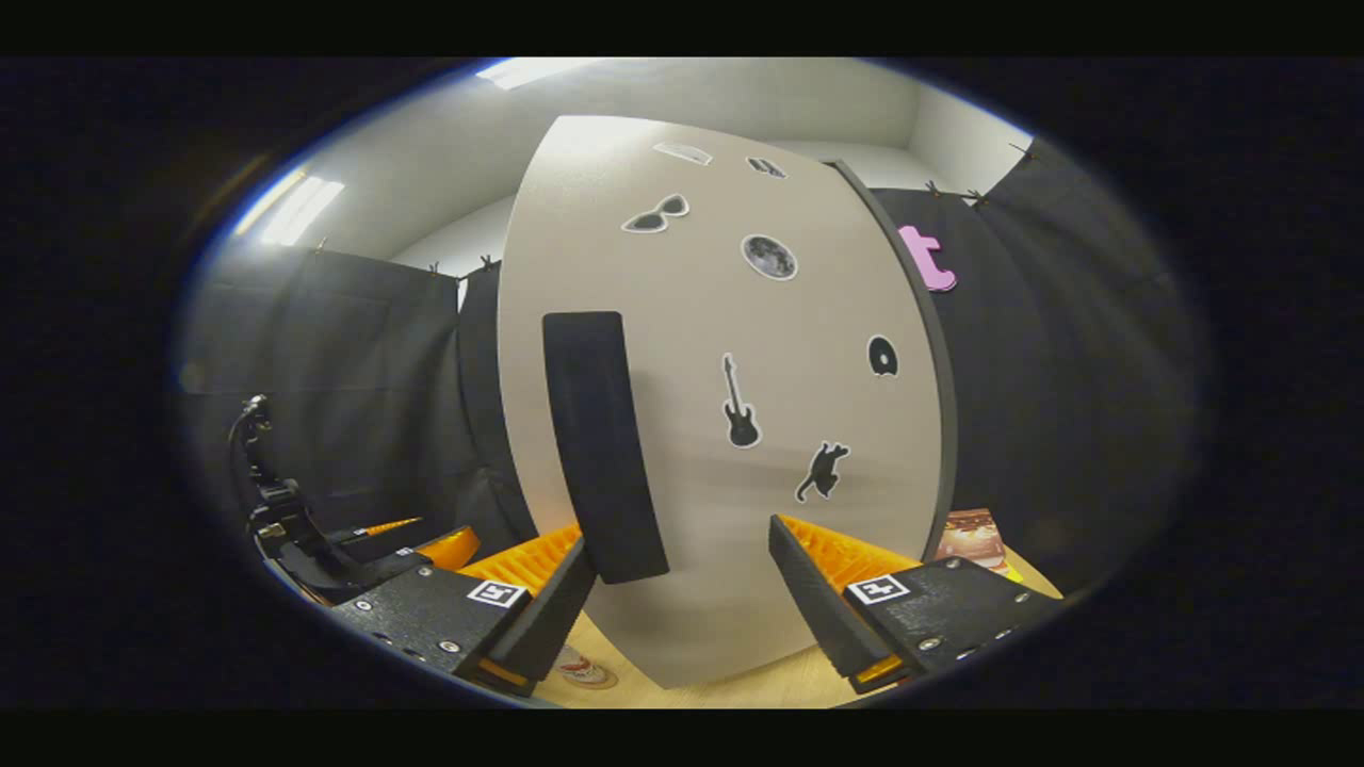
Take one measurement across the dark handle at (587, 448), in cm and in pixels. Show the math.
Actual size: about 3.1 cm
Edges: (558, 454), (639, 438)
Apparent size = sqrt((639 - 558)^2 + (454 - 438)^2) = 83 px
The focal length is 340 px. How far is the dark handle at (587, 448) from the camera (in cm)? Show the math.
Distance from the camera = focal length * actual size / apparent size = 340 * 3.1 / 83 = 12.7 cm
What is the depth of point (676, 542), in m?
0.154
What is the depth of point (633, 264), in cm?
16.6
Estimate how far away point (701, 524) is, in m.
0.159
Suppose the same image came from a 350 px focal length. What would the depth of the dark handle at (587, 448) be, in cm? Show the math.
Distance from the camera = focal length * actual size / apparent size = 350 * 3.1 / 83 = 13.1 cm
